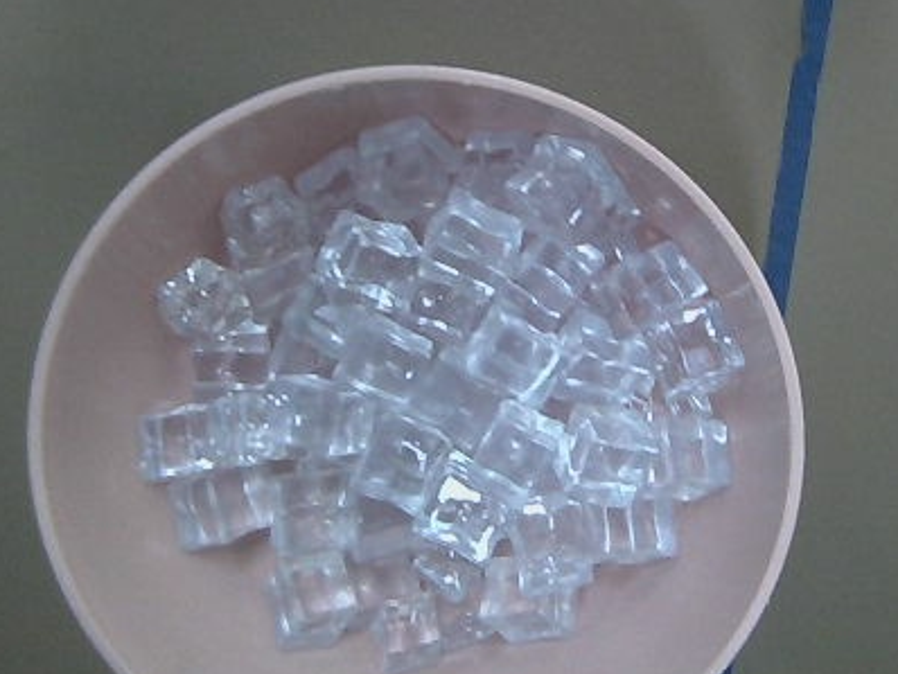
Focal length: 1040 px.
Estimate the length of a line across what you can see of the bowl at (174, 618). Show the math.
Actual size ~ 20.0 cm
Opposite edges: (30, 420), (802, 420)
Size in the image = 802 - 30 = 772 px
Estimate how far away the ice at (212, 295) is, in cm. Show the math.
Actual size ~ 2.4 cm
Opposite edges: (166, 319), (241, 282)
Size in the image = sqrt((241 - 166)**2 + (319 - 282)**2) = 84 px
Distance from the camera = focal length * actual size / size in the image = 1040 * 2.4 / 84 = 29.7 cm
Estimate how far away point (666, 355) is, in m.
0.314
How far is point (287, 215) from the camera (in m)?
0.314
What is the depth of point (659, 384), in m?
0.315
